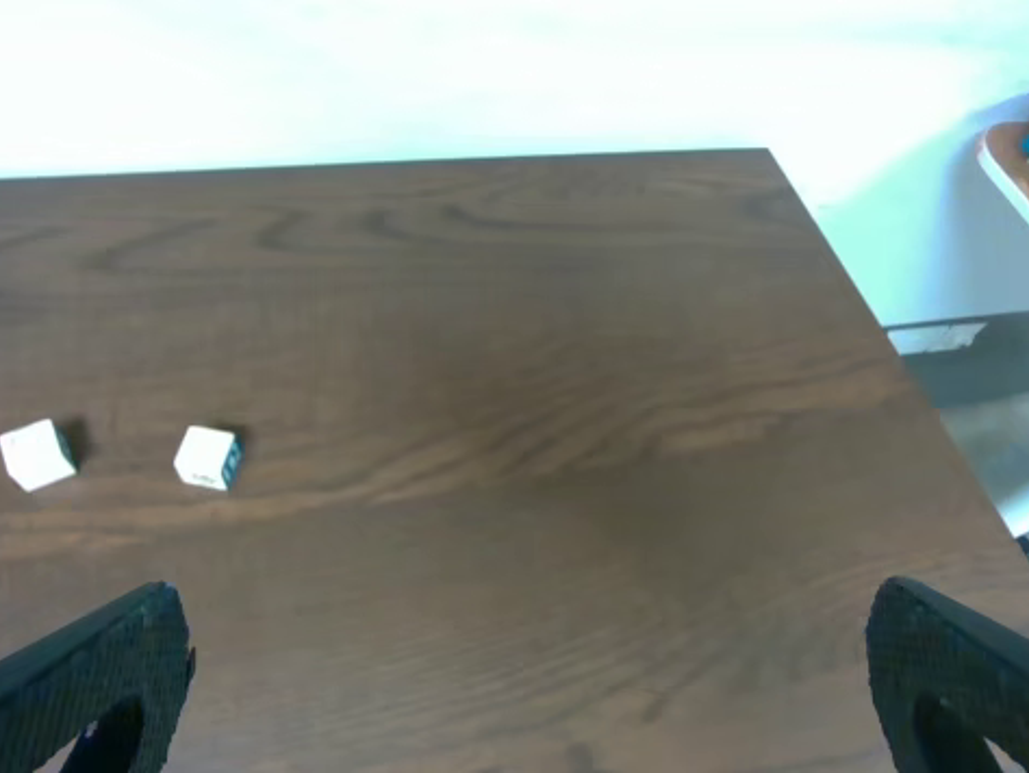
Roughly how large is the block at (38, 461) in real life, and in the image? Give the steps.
Actual size ≈ 3.9 cm
Edges: (25, 426), (47, 483)
Apparent size = √((47 - 25)² + (483 - 426)²) = 61 px
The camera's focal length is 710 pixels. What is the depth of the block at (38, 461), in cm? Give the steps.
Distance from the camera = focal length × actual size / apparent size = 710 × 3.9 / 61 = 45.4 cm
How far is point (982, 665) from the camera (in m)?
0.070
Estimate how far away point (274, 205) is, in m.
0.631
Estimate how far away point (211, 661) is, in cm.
42.4
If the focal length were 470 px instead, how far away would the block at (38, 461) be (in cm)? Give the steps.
Distance from the camera = focal length × actual size / apparent size = 470 × 3.9 / 61 = 30.0 cm
